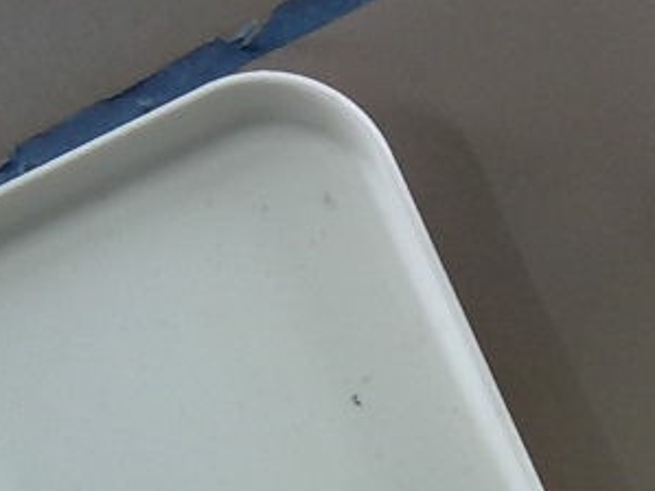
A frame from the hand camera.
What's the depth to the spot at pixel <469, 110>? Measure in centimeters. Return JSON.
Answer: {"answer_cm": 25}
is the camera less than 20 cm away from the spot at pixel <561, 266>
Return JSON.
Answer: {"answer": false}
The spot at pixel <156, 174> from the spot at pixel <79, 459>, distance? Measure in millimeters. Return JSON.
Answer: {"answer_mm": 76}
